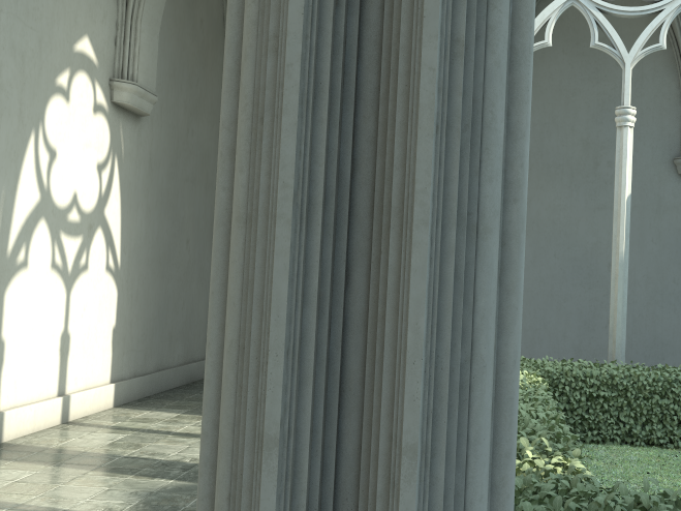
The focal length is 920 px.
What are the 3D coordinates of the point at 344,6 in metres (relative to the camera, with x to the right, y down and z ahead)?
(0.01, -0.78, 2.88)

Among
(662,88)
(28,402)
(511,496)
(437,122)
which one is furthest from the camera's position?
(662,88)

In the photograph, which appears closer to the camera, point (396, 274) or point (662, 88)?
point (396, 274)

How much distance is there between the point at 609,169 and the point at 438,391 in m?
13.3

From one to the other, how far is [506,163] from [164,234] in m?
11.1

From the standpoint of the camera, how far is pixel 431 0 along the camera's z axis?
8.89 feet

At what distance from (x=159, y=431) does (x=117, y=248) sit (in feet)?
9.06

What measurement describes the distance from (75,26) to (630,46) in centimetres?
923

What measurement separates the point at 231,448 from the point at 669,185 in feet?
44.3

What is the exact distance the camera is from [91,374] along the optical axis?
37.3 ft

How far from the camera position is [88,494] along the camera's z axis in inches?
288

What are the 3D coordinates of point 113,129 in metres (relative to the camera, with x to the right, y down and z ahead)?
(-2.81, -1.56, 11.59)

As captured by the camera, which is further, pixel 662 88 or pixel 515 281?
pixel 662 88

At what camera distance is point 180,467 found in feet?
27.7

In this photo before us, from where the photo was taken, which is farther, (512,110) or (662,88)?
(662,88)

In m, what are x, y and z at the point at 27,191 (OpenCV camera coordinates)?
(-3.19, -0.65, 9.63)

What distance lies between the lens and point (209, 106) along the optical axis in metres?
15.3

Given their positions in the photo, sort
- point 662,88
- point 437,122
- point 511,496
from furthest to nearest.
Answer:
point 662,88, point 511,496, point 437,122

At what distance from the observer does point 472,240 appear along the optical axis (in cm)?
284

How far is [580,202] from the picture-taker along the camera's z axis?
50.0ft

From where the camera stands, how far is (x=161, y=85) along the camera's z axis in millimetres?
13125

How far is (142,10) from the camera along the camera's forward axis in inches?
459

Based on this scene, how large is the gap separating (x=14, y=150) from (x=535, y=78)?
915 cm
